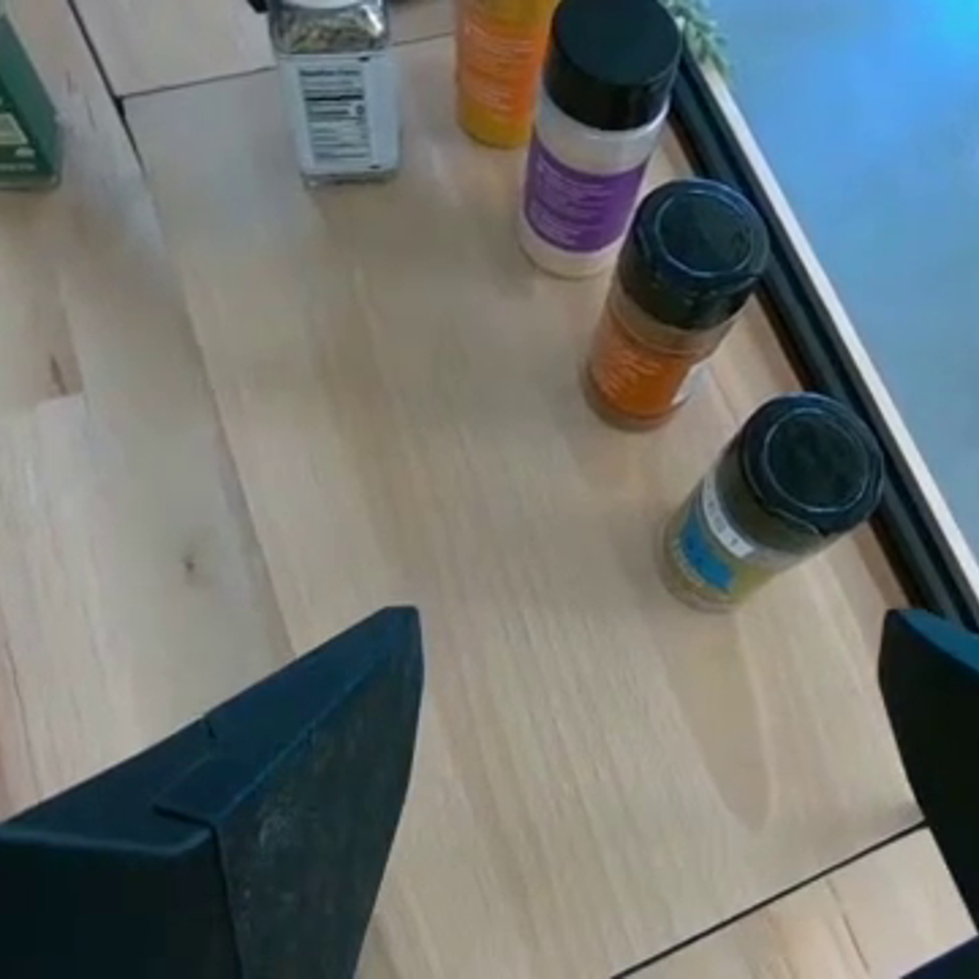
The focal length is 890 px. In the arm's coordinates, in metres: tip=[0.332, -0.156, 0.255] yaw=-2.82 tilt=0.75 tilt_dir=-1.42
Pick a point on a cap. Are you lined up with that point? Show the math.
Cap: at (626, 91)
Where the gripper would land if it went straight down: (507, 772)
Error right in the picture ≈ 0.024 m
Error up in the picture ≈ 0.204 m
Picture right, in the arm's axes = (cos(yaw), sin(yaw)) = (cos(-2.82), sin(-2.82)) = (-0.949, -0.316)
Picture up, in the arm's axes = (-sin(yaw), cos(yaw)) = (0.316, -0.949)
Move = error right × picture right + error up × picture up = 0.024 × (-0.949, -0.316) + 0.204 × (0.316, -0.949) = (0.042, -0.201) m
New position = tip + move = (0.332, -0.156) + (0.042, -0.201) = (0.374, -0.357) m
Distance to move = √(0.042² + (-0.201)²) = 0.205 m
Lined up (within 0.02 m)? 0.205 ≥ 0.02, so no
